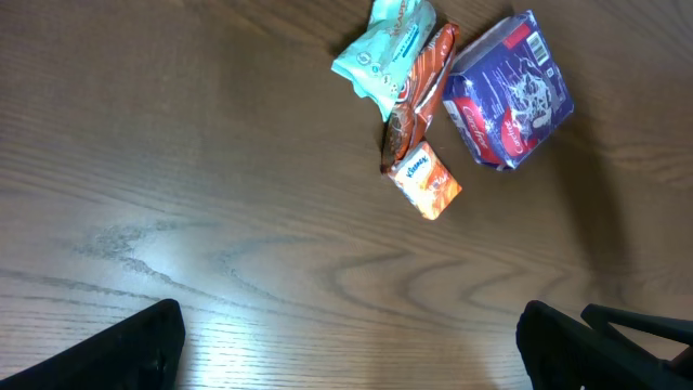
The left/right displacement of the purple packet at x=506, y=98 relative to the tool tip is 16.4 cm right.
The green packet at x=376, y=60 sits 28.7 cm from the gripper's fingertips.
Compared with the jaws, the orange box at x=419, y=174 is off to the right.
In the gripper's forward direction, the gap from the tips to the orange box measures 27.3 cm.
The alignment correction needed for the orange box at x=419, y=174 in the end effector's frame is 7.4 cm right and 7.1 cm down.
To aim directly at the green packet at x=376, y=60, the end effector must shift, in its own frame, up.
